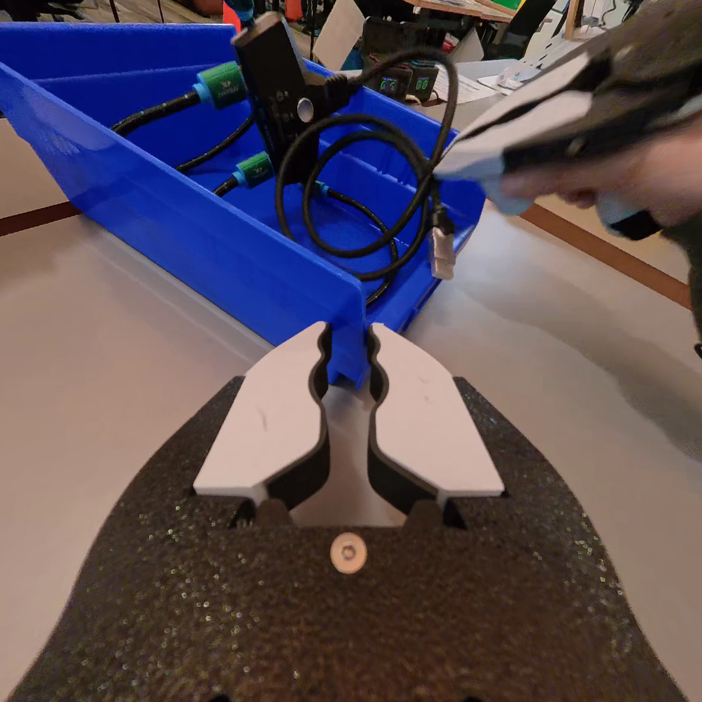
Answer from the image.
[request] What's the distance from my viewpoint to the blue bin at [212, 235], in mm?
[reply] 150 millimetres
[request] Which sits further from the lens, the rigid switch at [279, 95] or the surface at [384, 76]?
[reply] the surface at [384, 76]
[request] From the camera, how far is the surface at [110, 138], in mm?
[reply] 141 millimetres
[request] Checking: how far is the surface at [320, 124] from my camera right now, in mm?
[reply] 222 millimetres
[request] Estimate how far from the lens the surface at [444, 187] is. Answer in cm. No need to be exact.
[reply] 26 centimetres
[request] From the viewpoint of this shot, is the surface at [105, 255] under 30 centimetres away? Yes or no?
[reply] yes
